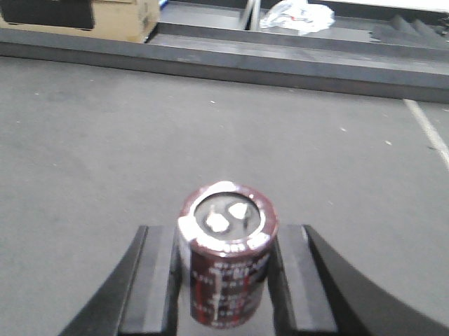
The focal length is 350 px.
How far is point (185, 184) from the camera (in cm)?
61.1
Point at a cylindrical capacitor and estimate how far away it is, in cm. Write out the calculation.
Location: (226, 220)
Edges: (180, 244), (266, 265)
Size in the image = √((266 - 180)² + (265 - 244)²) = 89 px
Physical size ≈ 2.7 cm
Distance from the camera = focal length × physical size / size in the image = 350 × 2.7 / 89 = 10.6 cm
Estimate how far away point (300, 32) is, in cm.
143.4
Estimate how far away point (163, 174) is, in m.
0.62
